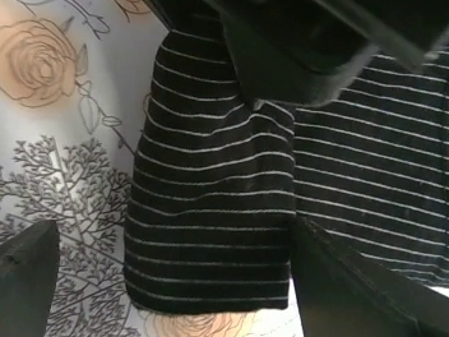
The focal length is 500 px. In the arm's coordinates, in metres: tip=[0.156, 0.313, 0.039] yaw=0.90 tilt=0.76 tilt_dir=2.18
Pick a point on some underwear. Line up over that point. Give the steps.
Underwear: pixel (211, 226)
Going straight down, the gripper lands at: (174, 232)
Error right in the image ~ 0.008 m
Error up in the image ~ 0.005 m
Image right, in the arm's axes = (cos(yaw), sin(yaw)) = (cos(0.90), sin(0.90)) = (0.622, 0.783)
Image up, in the arm's axes = (-sin(yaw), cos(yaw)) = (-0.783, 0.622)
Move = error right * image right + error up * image up = 0.008 * (0.622, 0.783) + 0.005 * (-0.783, 0.622) = (0.001, 0.009) m
Goal = tip + move = (0.156, 0.313) + (0.001, 0.009) = (0.157, 0.322) m
Length of the move = sqrt(0.001**2 + 0.009**2) = 0.009 m
Lined up already (within 0.02 m)? 0.009 < 0.02, so yes
